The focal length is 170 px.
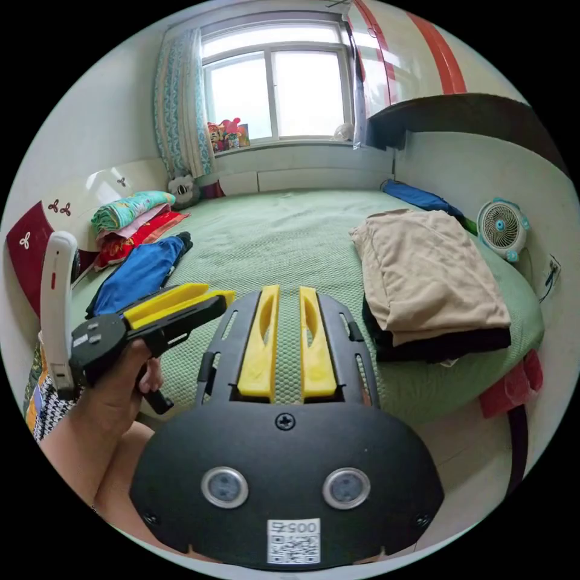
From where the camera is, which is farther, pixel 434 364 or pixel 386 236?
pixel 386 236

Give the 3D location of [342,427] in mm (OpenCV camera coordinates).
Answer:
(16, 43, 43)

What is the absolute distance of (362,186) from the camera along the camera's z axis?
151.1cm

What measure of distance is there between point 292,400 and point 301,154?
1.914m

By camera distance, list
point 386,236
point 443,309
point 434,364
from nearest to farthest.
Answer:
point 443,309 → point 434,364 → point 386,236

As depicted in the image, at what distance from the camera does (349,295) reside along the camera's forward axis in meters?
0.339

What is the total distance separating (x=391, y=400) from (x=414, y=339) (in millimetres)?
100

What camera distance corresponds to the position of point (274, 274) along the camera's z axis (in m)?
0.421

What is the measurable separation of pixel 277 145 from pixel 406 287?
1.837m

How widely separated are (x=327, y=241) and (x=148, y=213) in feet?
3.843

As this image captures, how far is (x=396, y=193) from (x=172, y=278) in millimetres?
1674

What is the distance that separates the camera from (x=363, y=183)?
1.490 m

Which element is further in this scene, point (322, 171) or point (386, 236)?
point (322, 171)

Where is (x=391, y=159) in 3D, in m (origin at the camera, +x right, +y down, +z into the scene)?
(1.075, -1.445, 1.308)

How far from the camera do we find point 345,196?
1.160 meters

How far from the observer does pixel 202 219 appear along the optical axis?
38.68 inches

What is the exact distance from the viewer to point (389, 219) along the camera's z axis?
37.2 cm

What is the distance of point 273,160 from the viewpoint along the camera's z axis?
139.5 cm

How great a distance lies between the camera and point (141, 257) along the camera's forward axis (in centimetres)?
43.5

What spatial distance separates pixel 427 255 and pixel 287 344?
31.3cm

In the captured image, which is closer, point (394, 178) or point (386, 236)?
point (386, 236)

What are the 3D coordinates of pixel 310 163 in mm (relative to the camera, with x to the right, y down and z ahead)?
(183, -1302, 1409)

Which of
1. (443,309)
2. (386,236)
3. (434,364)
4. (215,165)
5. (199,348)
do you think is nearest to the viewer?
(443,309)
